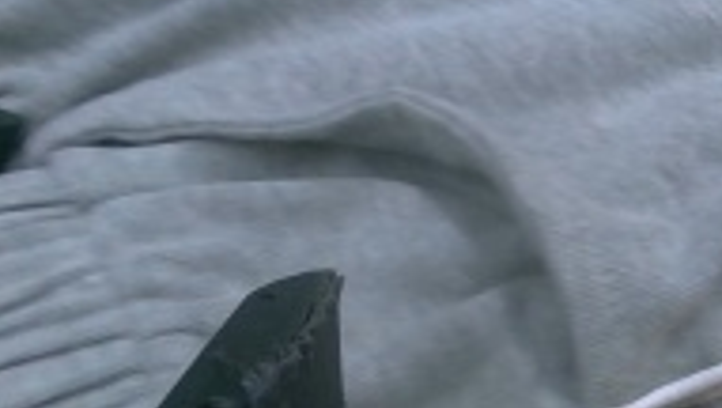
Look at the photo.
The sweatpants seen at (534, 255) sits 0.134 m from the camera.
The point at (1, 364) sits 0.131 m from the camera.
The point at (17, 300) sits 0.140 m from the camera.
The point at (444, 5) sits 0.175 m from the camera.
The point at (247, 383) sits 0.071 m from the camera.
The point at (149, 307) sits 0.141 m from the camera.
